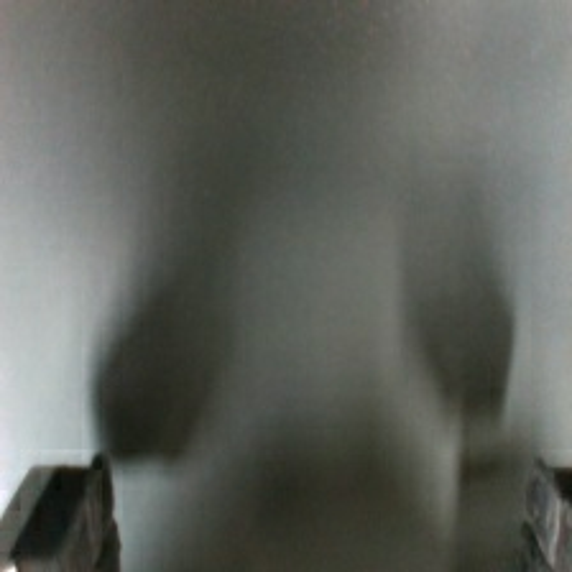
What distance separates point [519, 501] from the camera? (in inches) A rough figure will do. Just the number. 4
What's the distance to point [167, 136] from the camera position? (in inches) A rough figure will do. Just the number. 3
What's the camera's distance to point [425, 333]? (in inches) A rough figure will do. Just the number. 3
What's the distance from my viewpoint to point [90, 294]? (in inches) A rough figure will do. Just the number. 3
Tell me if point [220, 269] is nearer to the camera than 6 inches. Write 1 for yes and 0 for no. 1
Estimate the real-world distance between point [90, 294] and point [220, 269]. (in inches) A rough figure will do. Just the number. 1
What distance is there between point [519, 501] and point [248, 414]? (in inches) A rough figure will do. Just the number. 3
